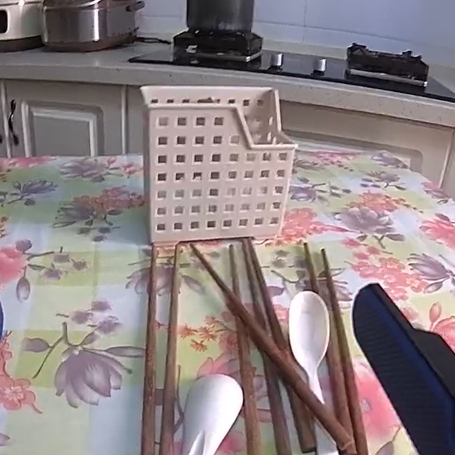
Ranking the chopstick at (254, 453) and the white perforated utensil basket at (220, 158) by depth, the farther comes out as the white perforated utensil basket.
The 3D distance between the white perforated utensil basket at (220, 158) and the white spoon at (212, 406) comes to 22.8cm.
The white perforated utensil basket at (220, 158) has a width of 14.6cm.
